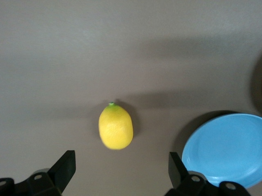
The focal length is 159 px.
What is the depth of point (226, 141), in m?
0.335
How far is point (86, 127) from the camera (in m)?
0.335
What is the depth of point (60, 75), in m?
0.297
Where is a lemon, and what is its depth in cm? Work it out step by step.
Position in the image: (116, 127)
Edges: (116, 104), (116, 150)
Apparent size = 150 - 104 = 46 px
Physical size ≈ 8.4 cm
Distance from the camera = focal length · physical size / apparent size = 159 · 8.4 / 46 = 29.0 cm
